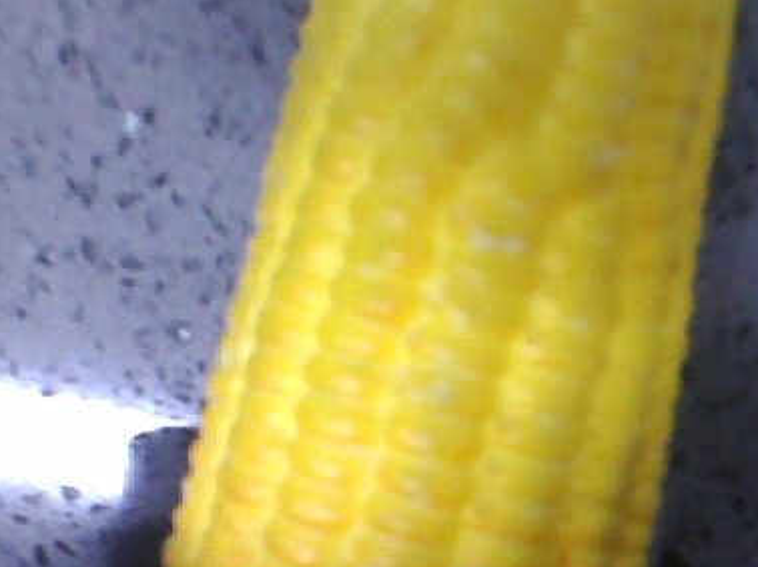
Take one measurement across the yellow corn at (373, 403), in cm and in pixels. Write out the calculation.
Real size ~ 4.5 cm
Endpoints: (217, 372), (663, 461)
Size in the image = sqrt((663 - 217)**2 + (461 - 372)**2) = 455 px
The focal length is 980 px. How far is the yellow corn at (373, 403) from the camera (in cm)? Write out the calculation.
Depth = focal length * real size / size in the image = 980 * 4.5 / 455 = 9.7 cm
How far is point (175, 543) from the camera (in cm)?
10.4
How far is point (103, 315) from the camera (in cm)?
13.3
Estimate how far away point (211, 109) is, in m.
0.130
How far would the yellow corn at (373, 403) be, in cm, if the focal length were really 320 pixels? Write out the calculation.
Depth = focal length * real size / size in the image = 320 * 4.5 / 455 = 3.2 cm
